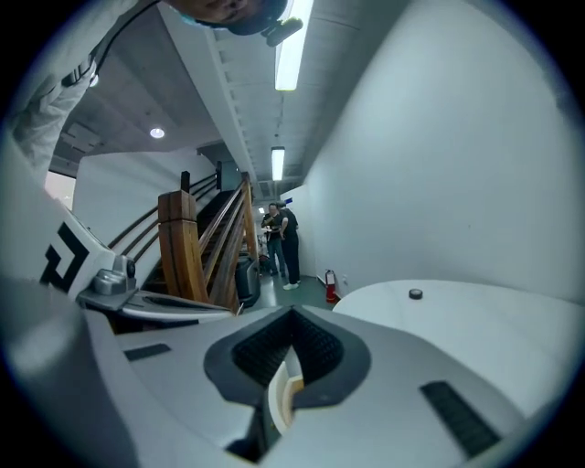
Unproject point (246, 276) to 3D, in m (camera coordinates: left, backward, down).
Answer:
(0.692, -1.888, 0.594)

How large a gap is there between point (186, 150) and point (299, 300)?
630.0 centimetres

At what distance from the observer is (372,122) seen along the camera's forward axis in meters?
0.758

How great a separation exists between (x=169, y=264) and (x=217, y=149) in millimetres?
5951

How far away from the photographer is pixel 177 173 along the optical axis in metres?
2.219

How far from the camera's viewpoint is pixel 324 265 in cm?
222.4

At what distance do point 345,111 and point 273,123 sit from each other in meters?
1.071

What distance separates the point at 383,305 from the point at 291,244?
207.9cm

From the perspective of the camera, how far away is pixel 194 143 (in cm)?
376.9

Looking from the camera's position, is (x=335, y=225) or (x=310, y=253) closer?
(x=335, y=225)

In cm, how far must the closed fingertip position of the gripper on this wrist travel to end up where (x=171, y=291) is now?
81.2

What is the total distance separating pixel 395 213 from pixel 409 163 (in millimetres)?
319

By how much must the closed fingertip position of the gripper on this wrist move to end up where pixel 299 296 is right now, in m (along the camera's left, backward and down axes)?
(-0.089, -1.992, 0.928)

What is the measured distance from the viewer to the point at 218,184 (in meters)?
4.142

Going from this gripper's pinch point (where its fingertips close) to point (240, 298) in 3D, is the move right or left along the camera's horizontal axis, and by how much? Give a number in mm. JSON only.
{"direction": "left", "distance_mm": 758}

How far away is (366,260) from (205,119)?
5297 mm

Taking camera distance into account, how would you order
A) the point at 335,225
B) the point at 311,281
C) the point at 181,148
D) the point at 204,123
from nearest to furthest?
the point at 335,225 → the point at 311,281 → the point at 204,123 → the point at 181,148

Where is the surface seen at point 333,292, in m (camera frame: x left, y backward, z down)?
(-0.526, -1.747, 0.778)

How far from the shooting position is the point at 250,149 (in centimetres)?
214.9

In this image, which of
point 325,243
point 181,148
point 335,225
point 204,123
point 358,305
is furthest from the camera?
point 181,148

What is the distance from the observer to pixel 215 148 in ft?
14.827

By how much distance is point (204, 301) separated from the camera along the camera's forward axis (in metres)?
0.667

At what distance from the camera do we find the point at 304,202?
2832 millimetres

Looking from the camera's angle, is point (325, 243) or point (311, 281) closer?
point (325, 243)

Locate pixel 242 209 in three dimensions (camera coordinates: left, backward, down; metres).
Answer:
(0.849, -2.171, -0.424)

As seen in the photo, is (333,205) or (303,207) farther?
(303,207)

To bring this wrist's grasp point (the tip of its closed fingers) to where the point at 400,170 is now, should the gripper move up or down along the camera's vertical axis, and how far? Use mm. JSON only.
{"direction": "up", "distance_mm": 440}
